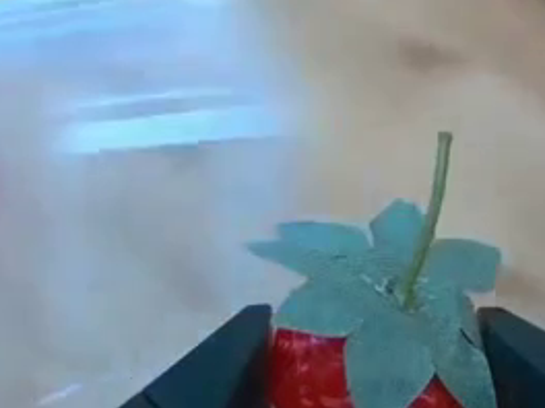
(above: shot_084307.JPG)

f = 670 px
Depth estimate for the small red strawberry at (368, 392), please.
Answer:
92 millimeters
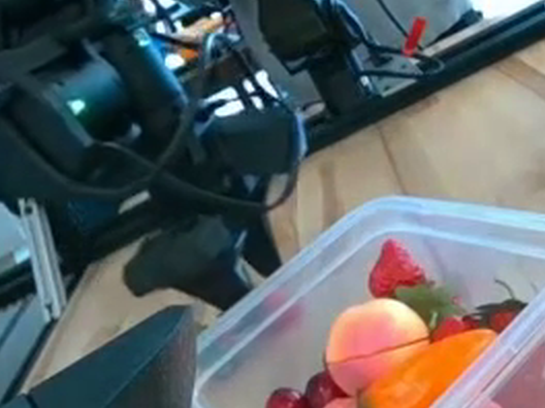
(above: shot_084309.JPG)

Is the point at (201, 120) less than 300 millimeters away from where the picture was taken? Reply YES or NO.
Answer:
NO
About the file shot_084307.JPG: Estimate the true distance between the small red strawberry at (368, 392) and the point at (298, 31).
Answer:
183 millimeters
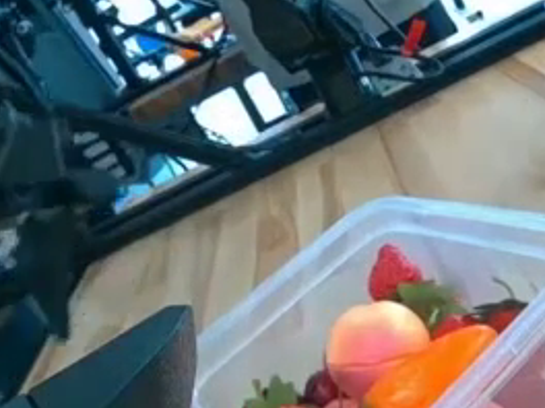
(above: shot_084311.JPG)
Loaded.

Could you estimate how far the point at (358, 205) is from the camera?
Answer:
586 millimeters
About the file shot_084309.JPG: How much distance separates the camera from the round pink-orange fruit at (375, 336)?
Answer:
312 millimeters
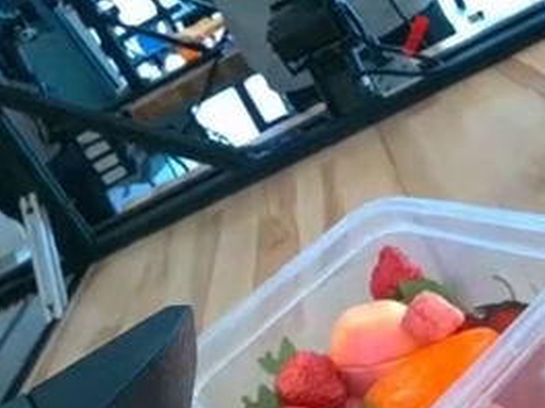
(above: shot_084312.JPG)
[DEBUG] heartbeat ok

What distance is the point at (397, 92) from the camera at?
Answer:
742 millimeters
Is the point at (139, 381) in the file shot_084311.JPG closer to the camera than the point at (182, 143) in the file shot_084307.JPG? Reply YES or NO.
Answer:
YES
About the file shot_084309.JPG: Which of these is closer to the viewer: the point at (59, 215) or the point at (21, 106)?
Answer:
the point at (21, 106)
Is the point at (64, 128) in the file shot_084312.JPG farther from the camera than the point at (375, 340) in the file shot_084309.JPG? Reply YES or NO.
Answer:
YES
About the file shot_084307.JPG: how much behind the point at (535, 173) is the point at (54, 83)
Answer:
110 millimeters
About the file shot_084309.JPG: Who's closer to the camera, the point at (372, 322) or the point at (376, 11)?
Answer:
the point at (372, 322)
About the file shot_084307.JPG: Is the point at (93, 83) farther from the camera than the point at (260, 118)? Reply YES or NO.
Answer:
YES
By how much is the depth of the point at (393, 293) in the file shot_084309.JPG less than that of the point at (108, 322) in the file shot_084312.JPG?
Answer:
273 millimeters
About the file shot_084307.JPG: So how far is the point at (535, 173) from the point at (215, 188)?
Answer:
123 millimeters
